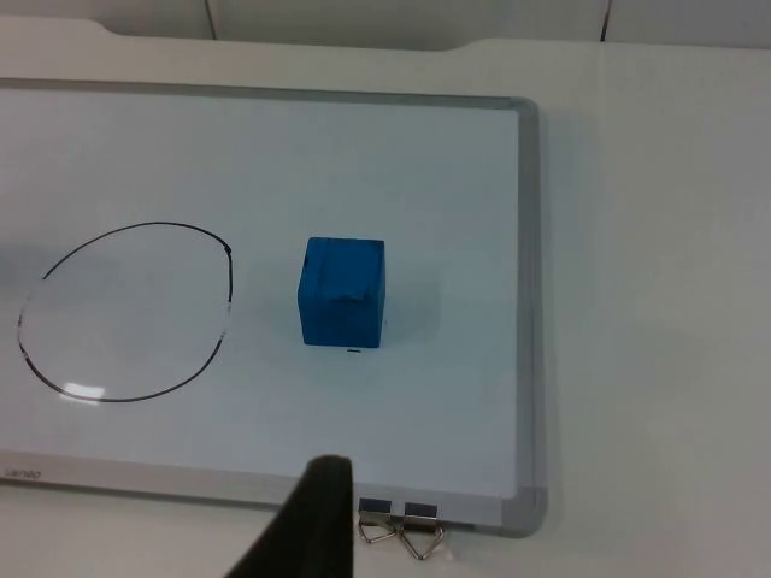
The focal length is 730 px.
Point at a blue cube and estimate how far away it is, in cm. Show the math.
Pixel: (342, 292)
Edge pixels: (338, 346), (344, 238)
Size in pixels = √((344 - 338)² + (346 - 238)²) = 108 px
Actual size ≈ 7.0 cm
Distance = focal length · actual size / size in pixels = 730 · 7.0 / 108 = 47.3 cm
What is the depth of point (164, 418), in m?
0.45
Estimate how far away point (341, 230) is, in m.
0.55
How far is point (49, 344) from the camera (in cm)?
49.0
